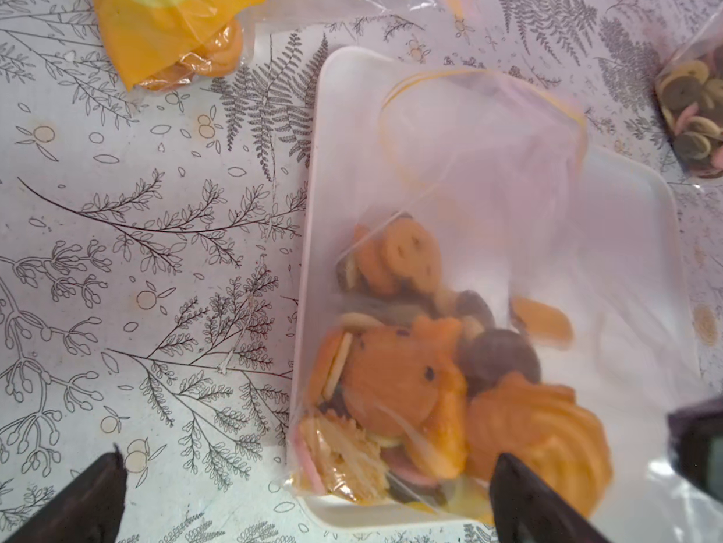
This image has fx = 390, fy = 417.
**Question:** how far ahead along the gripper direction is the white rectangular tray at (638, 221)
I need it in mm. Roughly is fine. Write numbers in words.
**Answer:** Two hundred seventy-three millimetres

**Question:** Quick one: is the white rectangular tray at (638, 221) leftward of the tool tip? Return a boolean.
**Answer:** False

